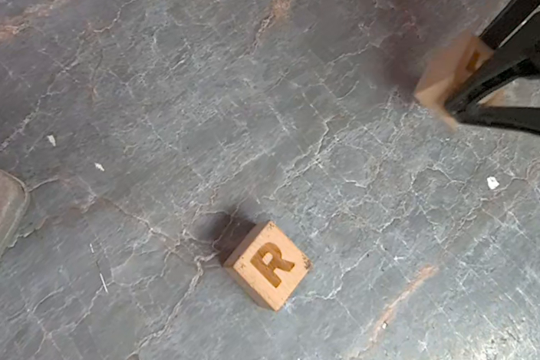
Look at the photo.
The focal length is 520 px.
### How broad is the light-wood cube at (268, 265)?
Around 0.034 meters across.

